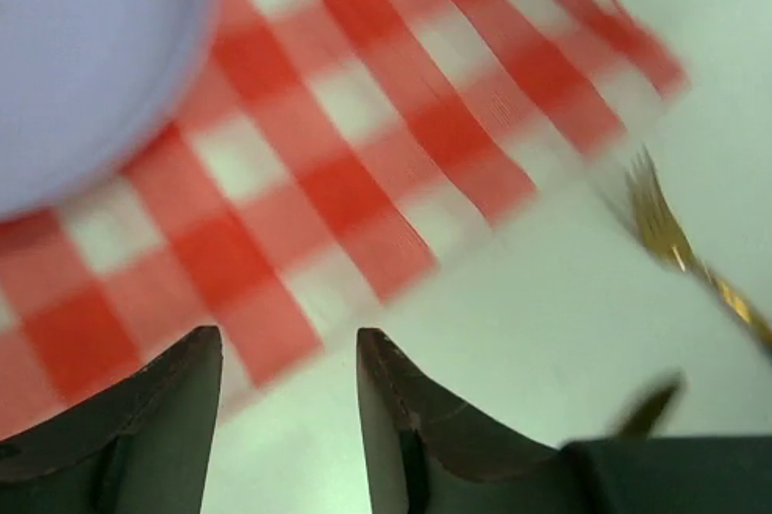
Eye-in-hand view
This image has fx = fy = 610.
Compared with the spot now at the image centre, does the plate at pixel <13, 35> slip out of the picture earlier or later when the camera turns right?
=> earlier
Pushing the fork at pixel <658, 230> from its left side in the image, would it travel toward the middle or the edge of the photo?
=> the edge
